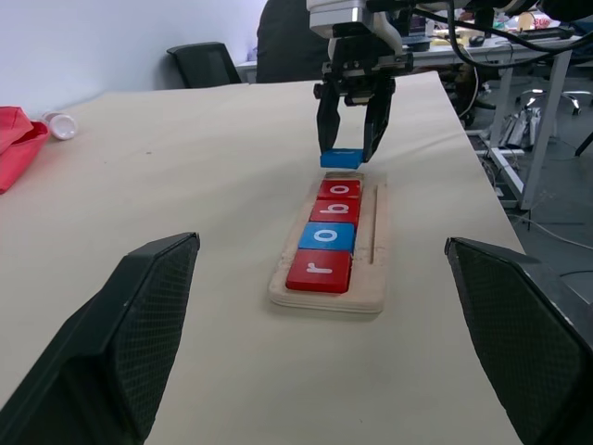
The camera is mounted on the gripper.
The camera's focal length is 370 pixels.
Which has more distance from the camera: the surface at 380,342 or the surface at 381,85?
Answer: the surface at 381,85
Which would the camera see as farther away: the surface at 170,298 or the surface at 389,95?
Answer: the surface at 389,95
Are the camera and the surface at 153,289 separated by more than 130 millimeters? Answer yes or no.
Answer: no
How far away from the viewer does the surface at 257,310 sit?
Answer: 188 millimeters
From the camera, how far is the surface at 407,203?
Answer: 268 millimeters
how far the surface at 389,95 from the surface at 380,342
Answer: 215 millimeters
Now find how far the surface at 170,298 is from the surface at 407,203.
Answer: 221 millimeters
